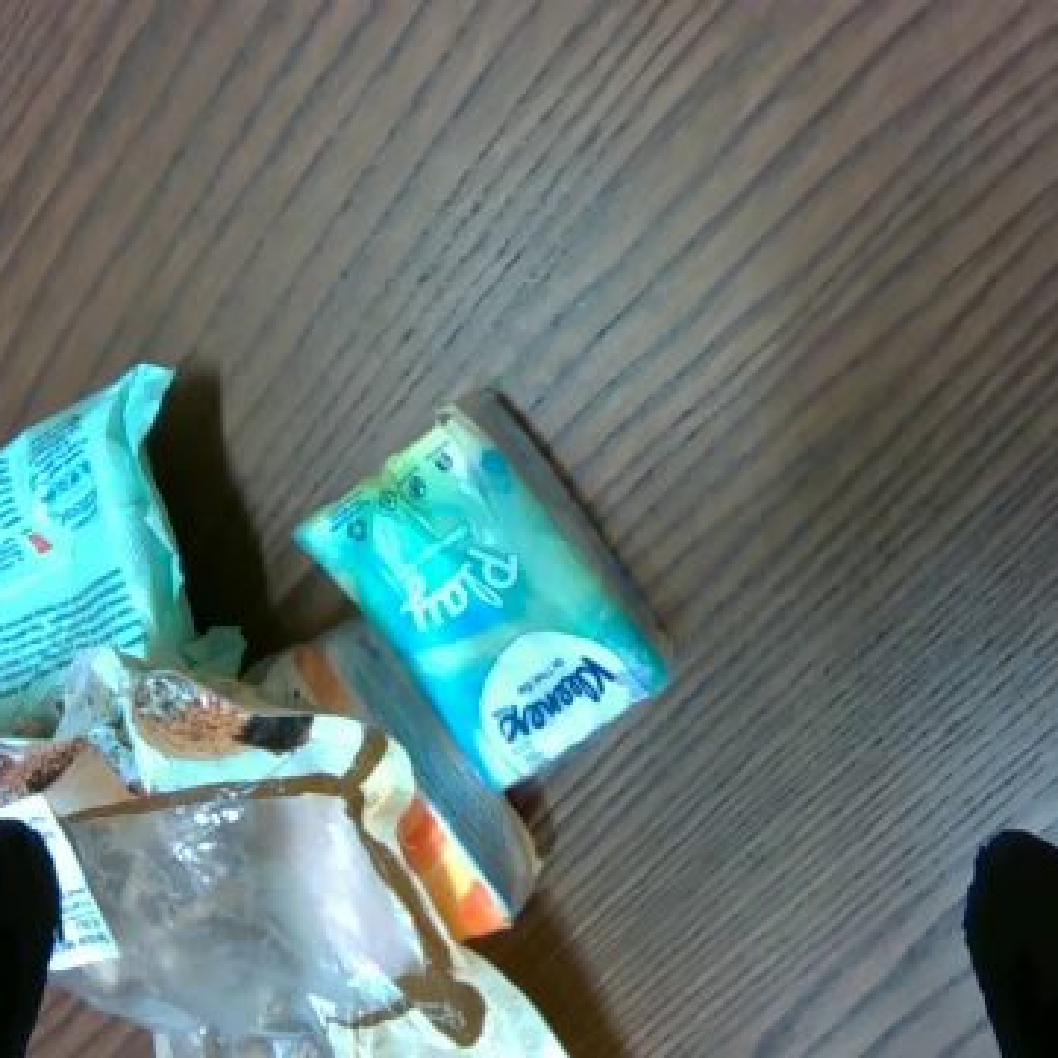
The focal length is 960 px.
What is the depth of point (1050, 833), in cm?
21.3
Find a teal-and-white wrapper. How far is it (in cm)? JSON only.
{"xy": [13, 559], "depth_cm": 22.5}
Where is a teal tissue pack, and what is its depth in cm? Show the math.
Position in the image: (480, 603)
Opposite edges: (393, 457), (604, 728)
Span in pixels = √((604 - 393)² + (728 - 457)²) = 343 px
Real span ≈ 7.3 cm
Distance from the camera = focal length · real span / span in pixels = 960 · 7.3 / 343 = 20.4 cm
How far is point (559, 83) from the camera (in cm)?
20.6
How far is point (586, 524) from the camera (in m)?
0.218
